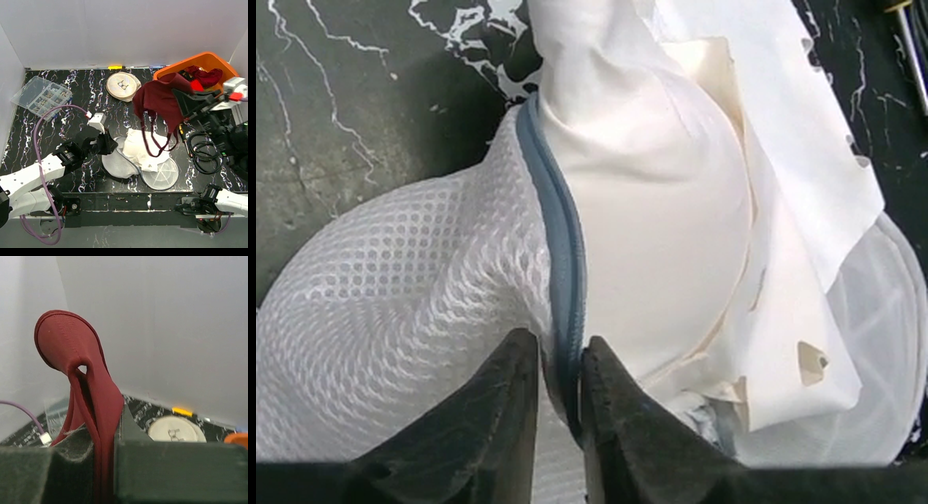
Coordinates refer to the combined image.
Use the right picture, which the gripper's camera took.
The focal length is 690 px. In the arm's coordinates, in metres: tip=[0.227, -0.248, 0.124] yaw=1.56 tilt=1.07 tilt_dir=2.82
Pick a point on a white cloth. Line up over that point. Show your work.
White cloth: pixel (670, 164)
Where the gripper would land: (410, 345)
Offset right in the image ≈ 0.054 m
Offset up in the image ≈ 0.055 m
Image right, in the arm's axes = (cos(yaw), sin(yaw)) = (cos(1.56), sin(1.56)) = (0.011, 1.000)
Image up, in the arm's axes = (-sin(yaw), cos(yaw)) = (-1.000, 0.011)
Move = offset right · image right + offset up · image up = 0.054 · (0.011, 1.000) + 0.055 · (-1.000, 0.011) = (-0.054, 0.055) m
Goal = tip + move = (0.227, -0.248) + (-0.054, 0.055) = (0.173, -0.193) m
Length of the move = √((-0.054)² + 0.055²) = 0.077 m
Lined up before the move (within 0.02 m)? 0.077 ≥ 0.02, so no
